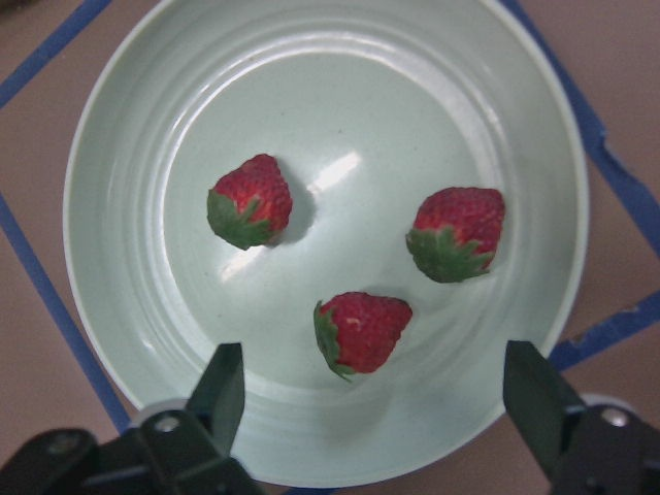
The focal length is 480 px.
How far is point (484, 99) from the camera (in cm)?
16.5
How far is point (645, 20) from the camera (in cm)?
16.2
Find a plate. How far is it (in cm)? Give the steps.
Pixel: (384, 103)
Endpoints: (65, 243), (585, 243)
Span in pixels = 585 - 65 = 520 px
Real span ~ 19.3 cm
Distance = focal length * real span / span in pixels = 480 * 19.3 / 520 = 17.8 cm
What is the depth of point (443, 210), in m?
0.16
